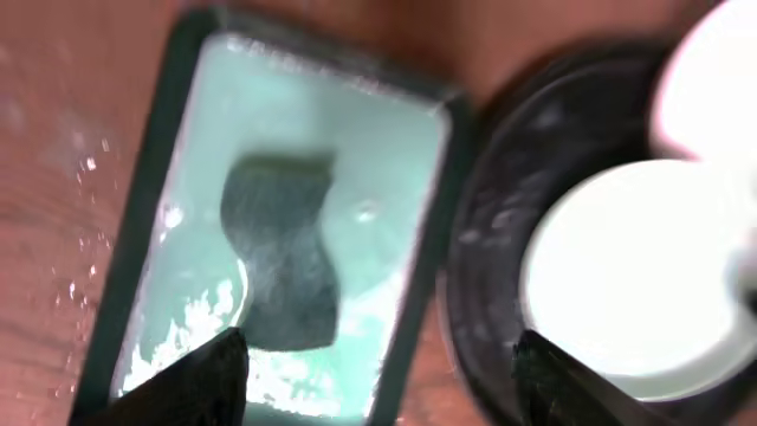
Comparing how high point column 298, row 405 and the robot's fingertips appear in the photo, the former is lower.
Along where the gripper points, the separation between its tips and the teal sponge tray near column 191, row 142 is 0.17 m.
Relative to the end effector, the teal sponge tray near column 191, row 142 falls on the left.
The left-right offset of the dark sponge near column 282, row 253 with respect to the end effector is 0.07 m left.
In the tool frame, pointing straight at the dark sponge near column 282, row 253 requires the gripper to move down.
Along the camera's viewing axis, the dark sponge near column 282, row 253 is 0.26 m out.
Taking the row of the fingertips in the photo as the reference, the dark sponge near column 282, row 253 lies above it.
